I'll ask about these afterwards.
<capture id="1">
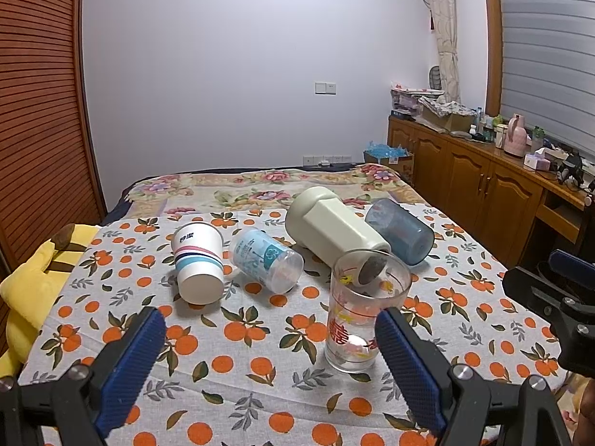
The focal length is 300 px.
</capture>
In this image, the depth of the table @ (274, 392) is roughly 9 inches.
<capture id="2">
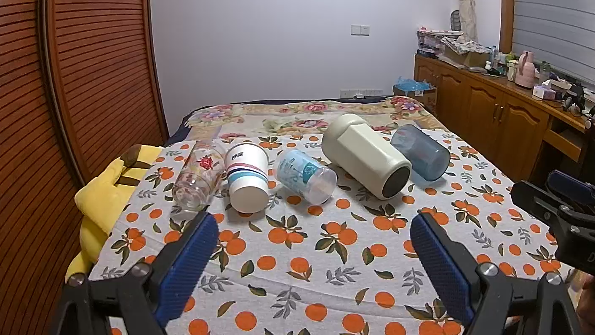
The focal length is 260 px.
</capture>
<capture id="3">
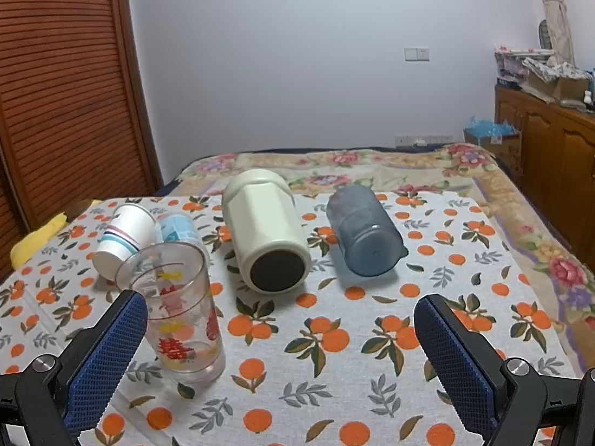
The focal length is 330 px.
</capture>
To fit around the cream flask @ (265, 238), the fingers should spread 3 inches.
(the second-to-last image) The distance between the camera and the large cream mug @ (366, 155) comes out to 14 inches.
